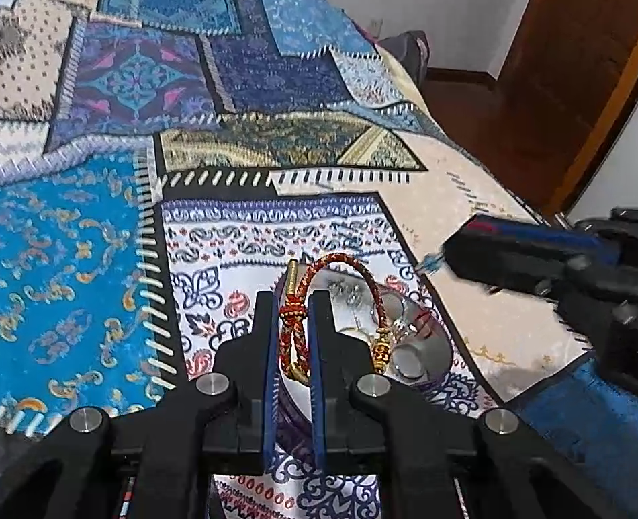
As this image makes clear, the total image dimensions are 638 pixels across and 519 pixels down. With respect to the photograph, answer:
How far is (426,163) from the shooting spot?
38.9cm

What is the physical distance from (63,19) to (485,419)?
64.7 cm

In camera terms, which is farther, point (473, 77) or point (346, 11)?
point (473, 77)

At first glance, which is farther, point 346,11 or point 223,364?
point 346,11

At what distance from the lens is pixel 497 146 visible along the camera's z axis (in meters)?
1.719

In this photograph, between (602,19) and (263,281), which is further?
(602,19)

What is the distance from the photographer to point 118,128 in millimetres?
374

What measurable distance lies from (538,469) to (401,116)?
55.8 centimetres

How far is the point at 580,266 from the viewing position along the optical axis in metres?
0.101

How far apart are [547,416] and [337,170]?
9.69 inches

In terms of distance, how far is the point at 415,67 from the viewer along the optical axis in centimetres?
145.9

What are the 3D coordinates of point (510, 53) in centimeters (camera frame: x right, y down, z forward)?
(106.2, -107.2, 186.3)

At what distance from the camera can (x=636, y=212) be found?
13.3cm

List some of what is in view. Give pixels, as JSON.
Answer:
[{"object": "red-gold bangle", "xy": [349, 269]}]

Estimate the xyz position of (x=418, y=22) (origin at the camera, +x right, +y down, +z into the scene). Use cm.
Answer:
(47.7, -106.6, 162.9)

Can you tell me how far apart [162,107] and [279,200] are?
246mm

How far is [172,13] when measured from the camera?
0.590 metres

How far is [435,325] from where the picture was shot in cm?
22.1
